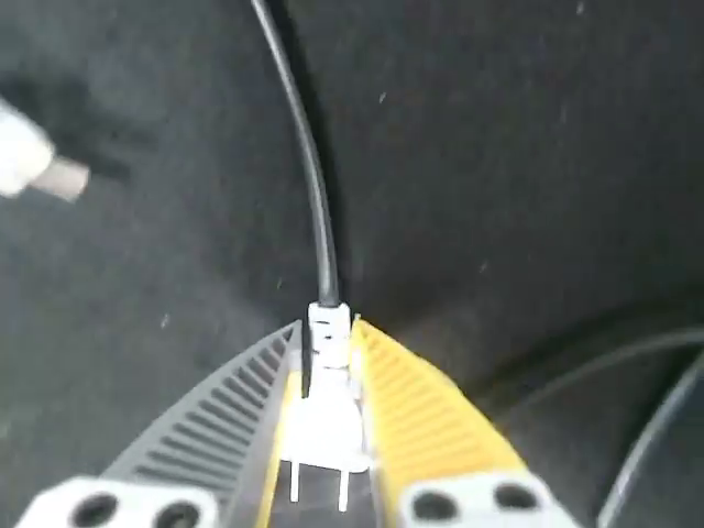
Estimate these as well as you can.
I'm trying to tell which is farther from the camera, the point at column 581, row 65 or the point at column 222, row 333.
The point at column 222, row 333
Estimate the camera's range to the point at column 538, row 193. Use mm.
103 millimeters
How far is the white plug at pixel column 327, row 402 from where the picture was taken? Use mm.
121 millimeters
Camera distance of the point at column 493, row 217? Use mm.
105 millimeters
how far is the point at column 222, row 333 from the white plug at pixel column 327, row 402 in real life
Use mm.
30 millimeters
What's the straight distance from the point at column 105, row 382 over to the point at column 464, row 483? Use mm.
93 millimeters
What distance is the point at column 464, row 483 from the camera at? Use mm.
75 millimeters
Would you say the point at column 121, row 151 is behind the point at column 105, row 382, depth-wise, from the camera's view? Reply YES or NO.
NO
